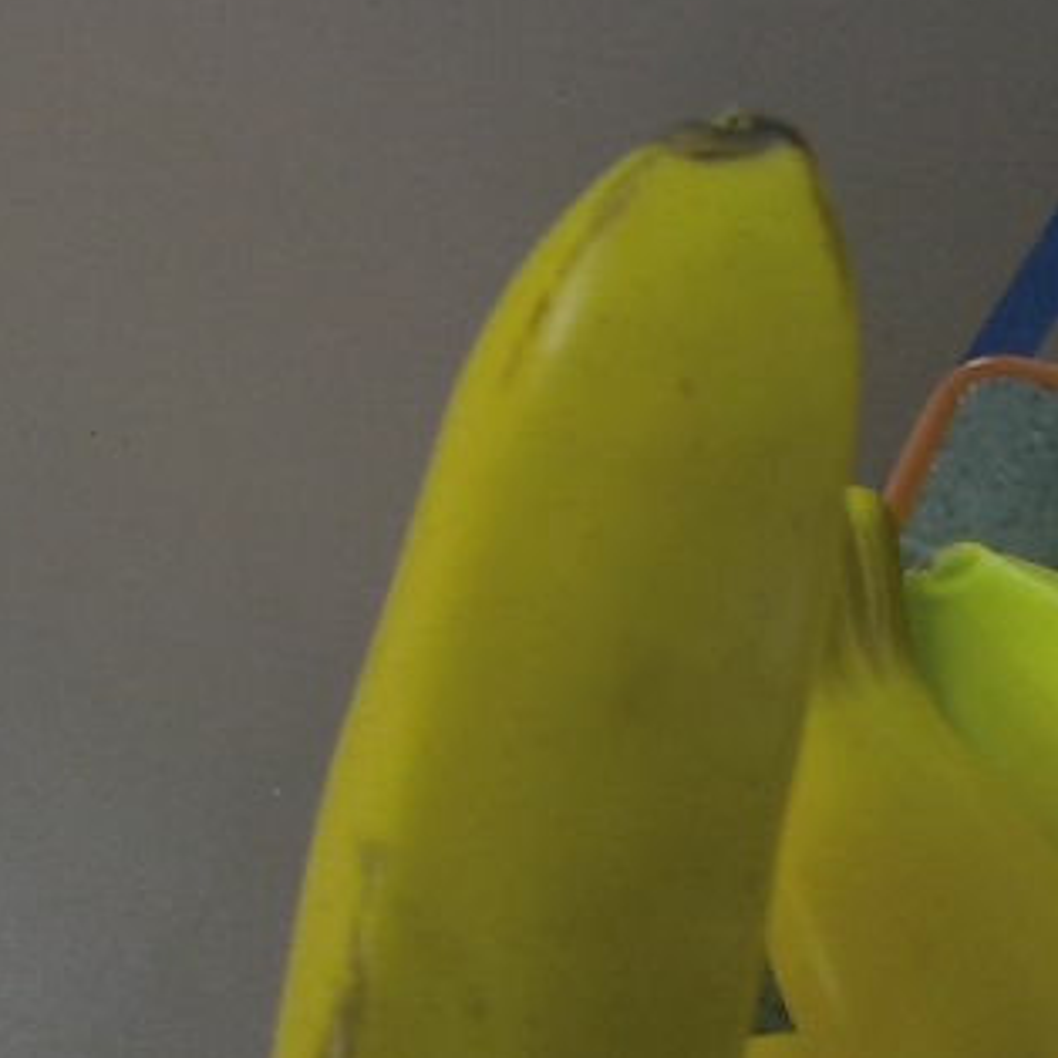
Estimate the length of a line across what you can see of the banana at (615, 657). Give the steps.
Actual span ≈ 3.7 cm
Edge pixels: (381, 613), (802, 693)
Apparent span = √((802 - 381)² + (693 - 613)²) = 429 px
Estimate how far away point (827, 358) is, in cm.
13.9
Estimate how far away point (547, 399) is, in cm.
13.5
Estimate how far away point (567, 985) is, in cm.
12.2
